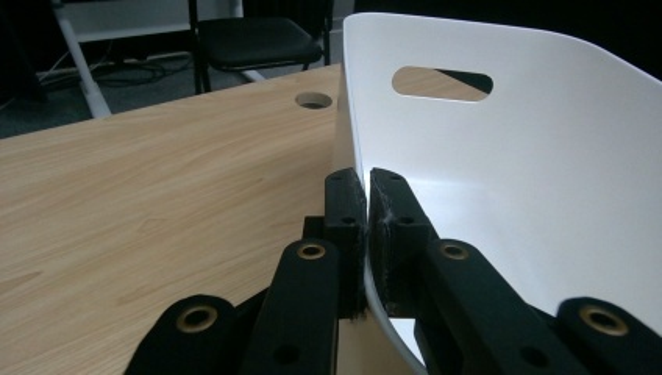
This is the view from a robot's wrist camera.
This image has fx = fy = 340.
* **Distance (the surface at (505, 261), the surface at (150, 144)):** 13.7 in.
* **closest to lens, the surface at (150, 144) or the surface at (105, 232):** The surface at (105, 232).
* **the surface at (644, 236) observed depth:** 7.6 in.
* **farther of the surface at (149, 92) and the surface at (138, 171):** The surface at (149, 92).
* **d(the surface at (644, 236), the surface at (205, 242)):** 11.2 in.
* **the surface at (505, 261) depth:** 10.2 in.
